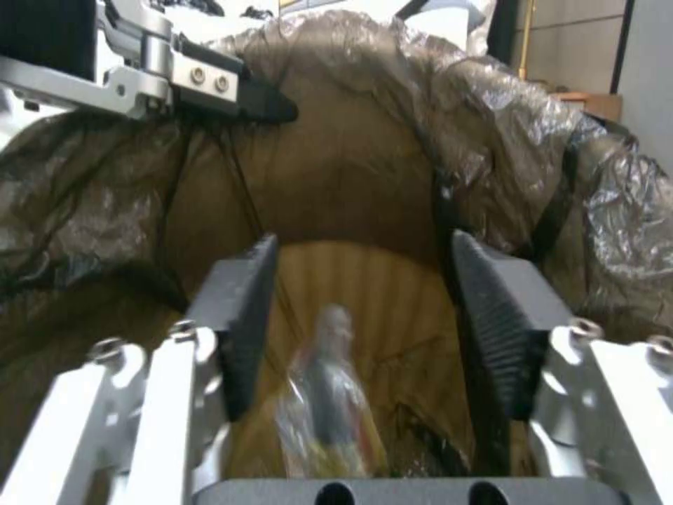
<question>What distance separates the spot at pixel [507, 23] from the camera? Measure in cm. Round it.</question>
<answer>139 centimetres.</answer>
<question>Estimate depth: the spot at pixel [627, 38]. Measure in cm. Round it.</question>
<answer>115 centimetres.</answer>
<question>How far into the scene is the spot at pixel [622, 97], counting from the camera? Measure in cm. Round it.</question>
<answer>119 centimetres.</answer>
<question>How far is it from the spot at pixel [650, 123] over to the spot at pixel [507, 23]? Measure in cm. Round it.</question>
<answer>57 centimetres.</answer>
<question>Let me know the depth of the spot at pixel [650, 123]. Measure in cm. Round it.</question>
<answer>114 centimetres.</answer>
<question>Depth of the spot at pixel [597, 48] from the viewer? Measure in cm. Round it.</question>
<answer>121 centimetres.</answer>
